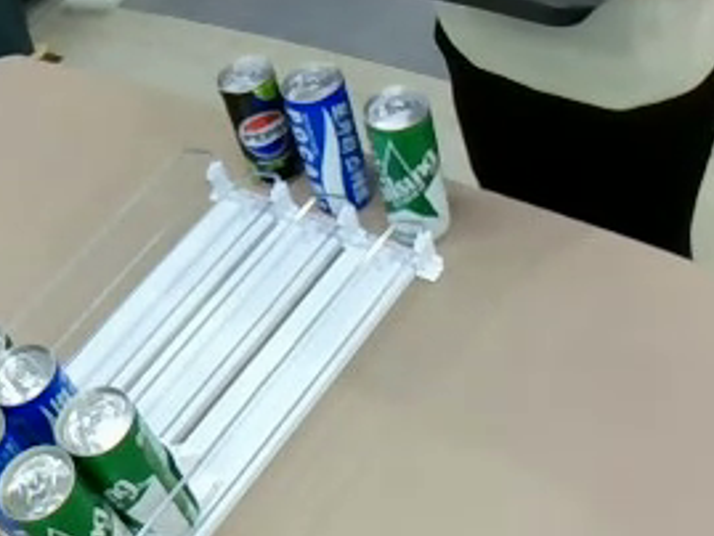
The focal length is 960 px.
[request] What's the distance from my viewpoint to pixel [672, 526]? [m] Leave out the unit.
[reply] 0.595
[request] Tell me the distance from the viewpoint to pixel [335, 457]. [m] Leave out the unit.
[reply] 0.681
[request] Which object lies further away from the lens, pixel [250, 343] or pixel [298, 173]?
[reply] pixel [298, 173]
